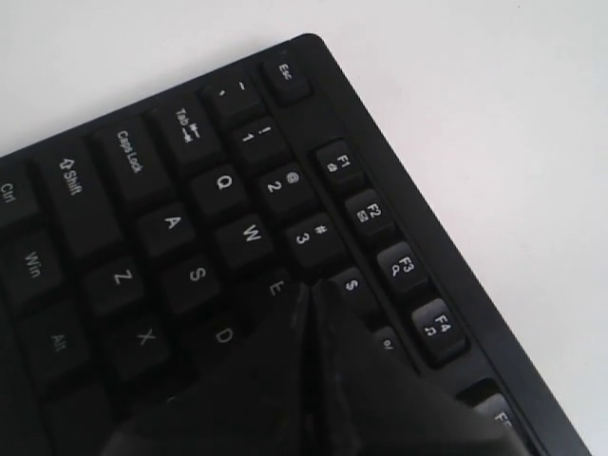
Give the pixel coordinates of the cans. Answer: no cans visible
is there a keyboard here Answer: yep
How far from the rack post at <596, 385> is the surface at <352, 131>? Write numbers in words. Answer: no rack post in this image
